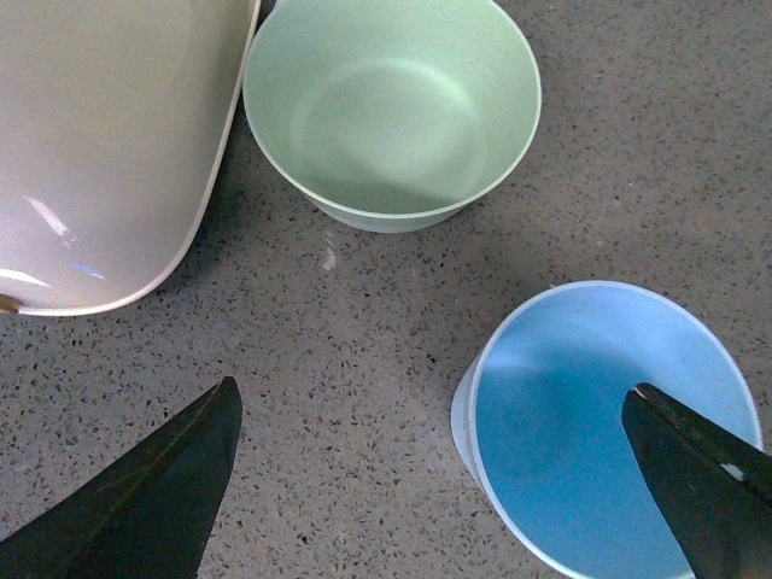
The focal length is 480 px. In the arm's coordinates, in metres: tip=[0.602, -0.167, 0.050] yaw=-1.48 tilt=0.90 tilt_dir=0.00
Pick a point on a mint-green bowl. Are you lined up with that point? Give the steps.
Mint-green bowl: pixel (395, 109)
Going straight down, the gripper lands at: (374, 439)
Error right in the image ≈ 0.005 m
Error up in the image ≈ 0.154 m
Image right, in the arm's axes = (cos(yaw), sin(yaw)) = (cos(-1.48), sin(-1.48)) = (0.091, -0.996)
Image up, in the arm's axes = (-sin(yaw), cos(yaw)) = (0.996, 0.091)
Move = error right * image right + error up * image up = 0.005 * (0.091, -0.996) + 0.154 * (0.996, 0.091) = (0.154, 0.009) m
Goal = tip + move = (0.602, -0.167) + (0.154, 0.009) = (0.756, -0.158) m
Length of the move = sqrt(0.154^2 + 0.009^2) = 0.154 m
Lined up (within 0.02 m)? 0.154 >= 0.02, so no
